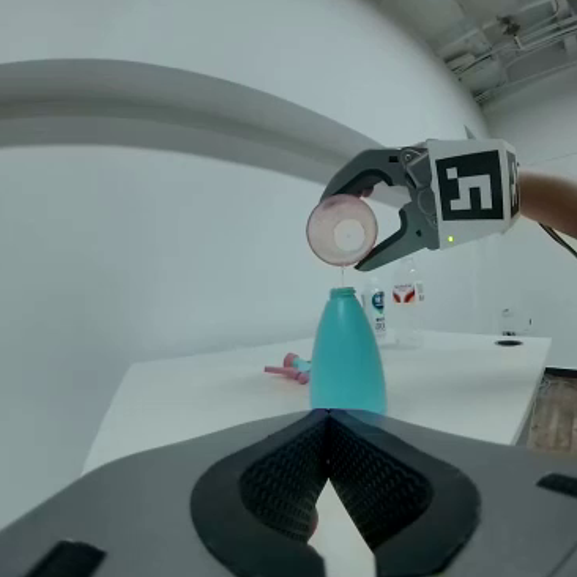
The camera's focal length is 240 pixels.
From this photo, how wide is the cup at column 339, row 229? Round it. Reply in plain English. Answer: The real width of the cup at column 339, row 229 is roughly 8 centimetres.
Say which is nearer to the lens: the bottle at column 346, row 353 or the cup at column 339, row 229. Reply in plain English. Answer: Of the bottle at column 346, row 353 and the cup at column 339, row 229, the shallower in depth is the bottle.
